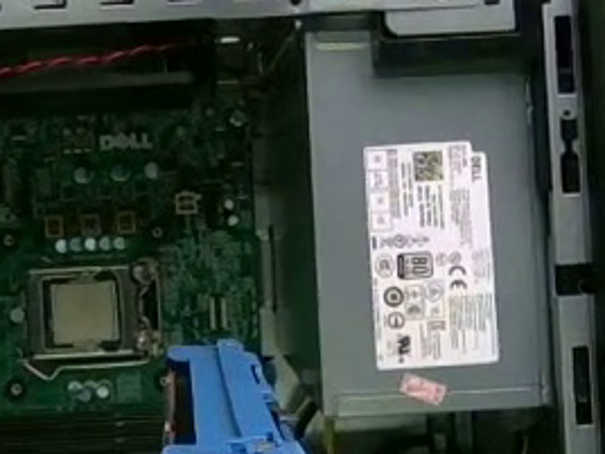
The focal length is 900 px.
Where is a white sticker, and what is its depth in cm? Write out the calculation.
Pixel: (430, 202)
Endpoints: (424, 146), (438, 366)
Size in the image = sqrt((438 - 424)**2 + (366 - 146)**2) = 220 px
Real size ~ 7.7 cm
Depth = focal length * real size / size in the image = 900 * 7.7 / 220 = 31.5 cm
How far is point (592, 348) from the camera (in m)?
0.299
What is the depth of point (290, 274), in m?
0.401
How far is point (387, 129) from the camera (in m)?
0.309
